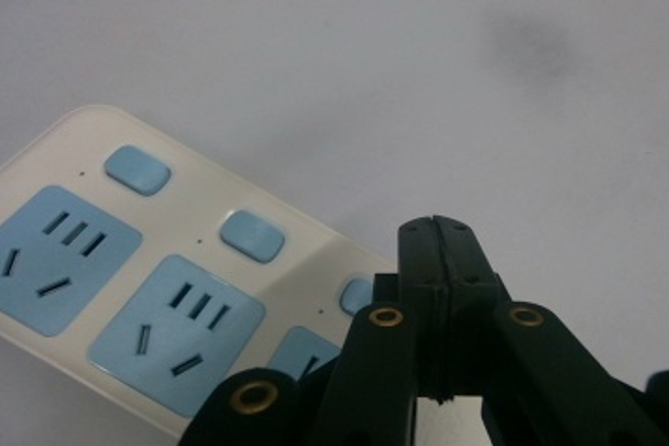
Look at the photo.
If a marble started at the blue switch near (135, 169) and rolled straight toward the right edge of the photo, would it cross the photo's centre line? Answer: Yes
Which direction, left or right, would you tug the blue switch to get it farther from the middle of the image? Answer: Left
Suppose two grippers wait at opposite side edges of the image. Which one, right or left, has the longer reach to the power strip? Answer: Right
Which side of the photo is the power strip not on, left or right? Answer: Right
